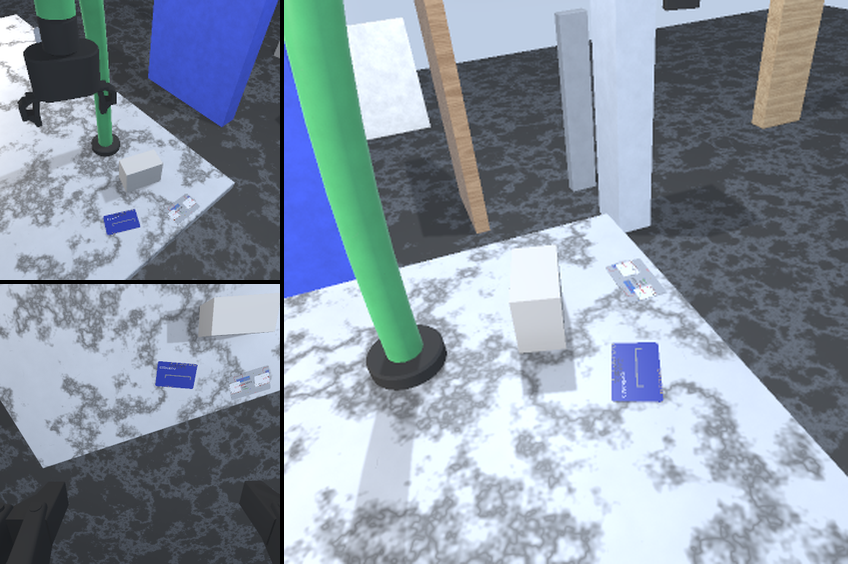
Estimate the true distance between the point at (52, 358) and the card seen at (176, 374).
[A] 33.0 inches [B] 18.8 inches [C] 10.7 inches
Answer:
C
Distance from camera to the block seen at (239, 315): does it exceed 30 inches?
[A] No [B] Yes
Answer:
A
What's the camera's distance to the card seen at (176, 374)?
[A] 17.7 inches [B] 12.6 inches
Answer:
A
Checking: how far is the point at (141, 492) from my camera right now?
[A] 56.6 inches [B] 36.5 inches
Answer:
A
I'd like the distance from the camera to the point at (52, 358).
[A] 29.9 inches [B] 17.0 inches
Answer:
B
